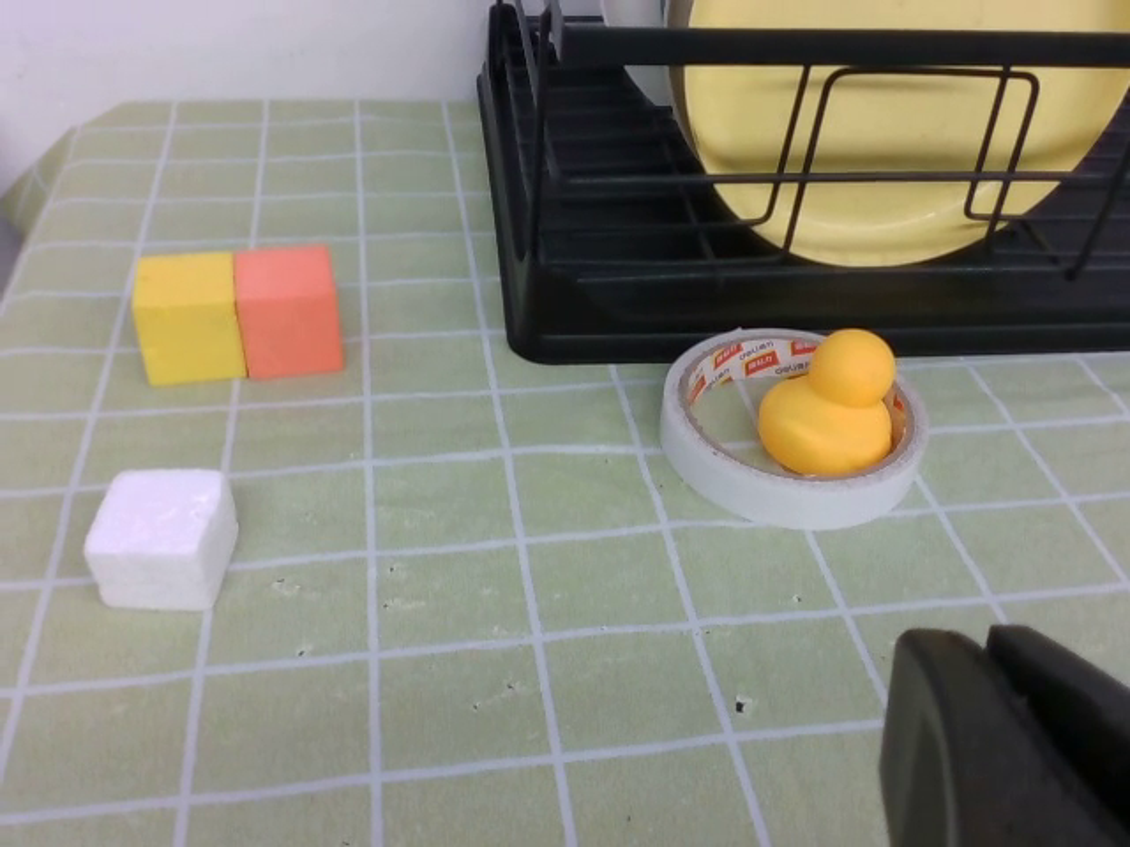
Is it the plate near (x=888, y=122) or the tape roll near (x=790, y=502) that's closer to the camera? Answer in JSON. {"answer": "tape roll"}
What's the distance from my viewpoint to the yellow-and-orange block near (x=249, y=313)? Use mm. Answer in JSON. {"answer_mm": 408}
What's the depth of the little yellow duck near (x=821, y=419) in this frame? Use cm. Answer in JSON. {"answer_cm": 38.1}
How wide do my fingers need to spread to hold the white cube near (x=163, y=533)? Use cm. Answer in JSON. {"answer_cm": 4.5}
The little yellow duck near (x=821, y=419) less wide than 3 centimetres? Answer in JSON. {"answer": false}
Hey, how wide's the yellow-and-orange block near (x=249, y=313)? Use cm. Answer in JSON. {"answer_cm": 5.0}
